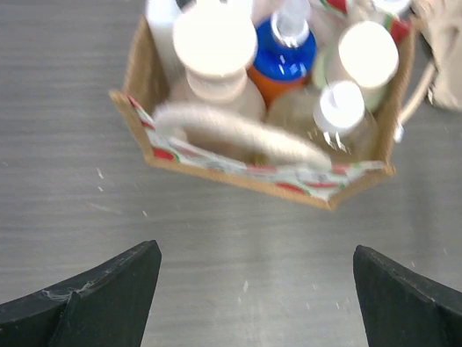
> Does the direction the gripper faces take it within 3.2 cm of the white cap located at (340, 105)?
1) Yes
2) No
2)
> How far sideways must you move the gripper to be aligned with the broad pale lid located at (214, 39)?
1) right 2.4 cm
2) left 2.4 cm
2)
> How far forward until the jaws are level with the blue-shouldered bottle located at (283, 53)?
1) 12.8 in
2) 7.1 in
2)
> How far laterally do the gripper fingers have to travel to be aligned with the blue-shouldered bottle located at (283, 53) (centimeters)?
right 1.9 cm
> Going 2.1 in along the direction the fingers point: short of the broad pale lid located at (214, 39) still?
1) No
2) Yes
2)
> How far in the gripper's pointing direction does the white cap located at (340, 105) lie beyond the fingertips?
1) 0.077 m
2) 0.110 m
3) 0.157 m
2)
